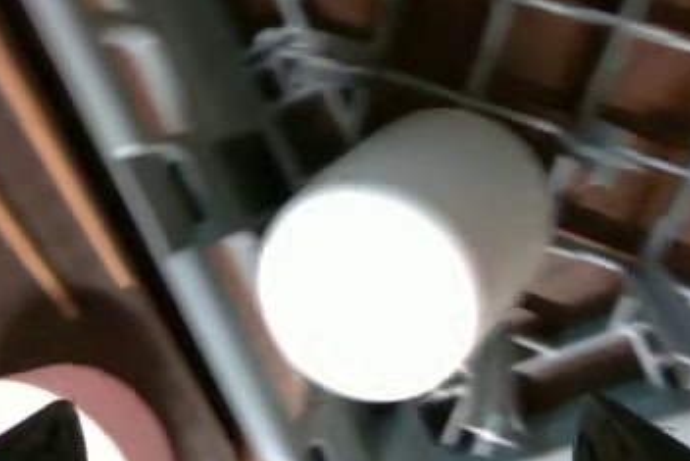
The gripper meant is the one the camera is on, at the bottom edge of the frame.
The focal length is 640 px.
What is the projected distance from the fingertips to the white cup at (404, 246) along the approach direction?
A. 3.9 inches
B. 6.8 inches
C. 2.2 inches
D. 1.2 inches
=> C
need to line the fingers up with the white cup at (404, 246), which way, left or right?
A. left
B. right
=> B
